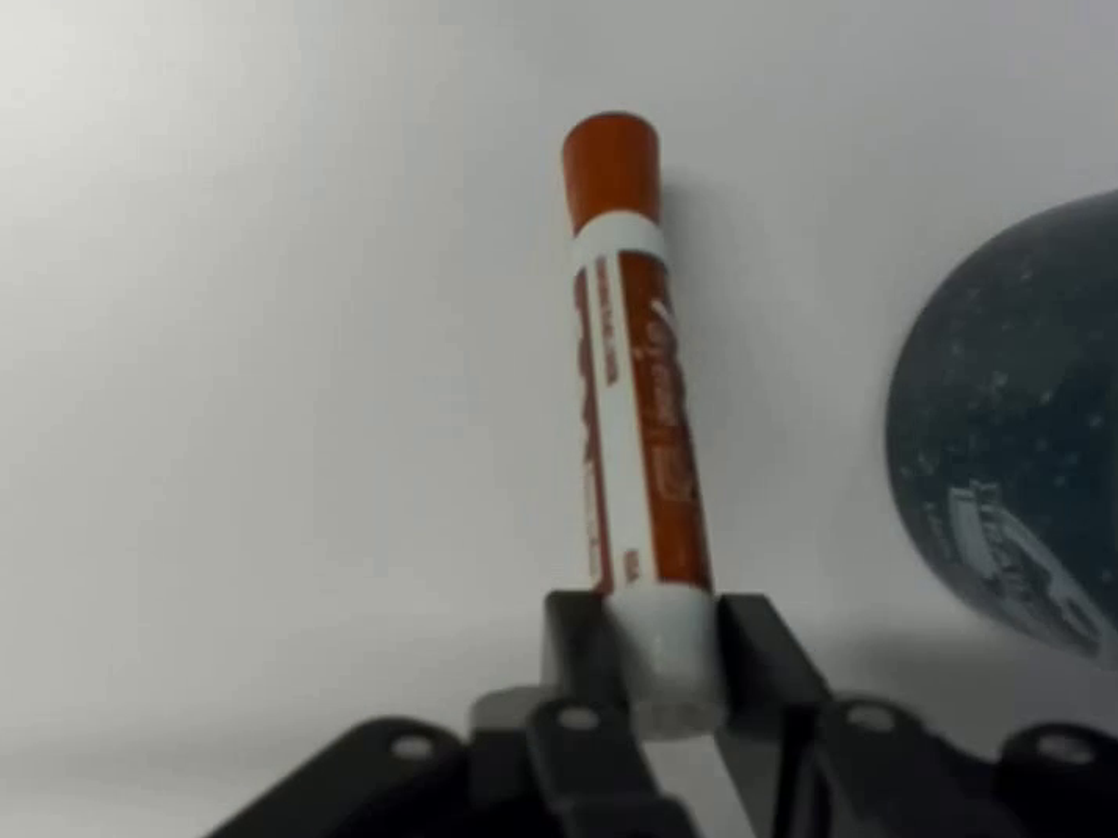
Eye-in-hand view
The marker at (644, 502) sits 17 centimetres from the camera.
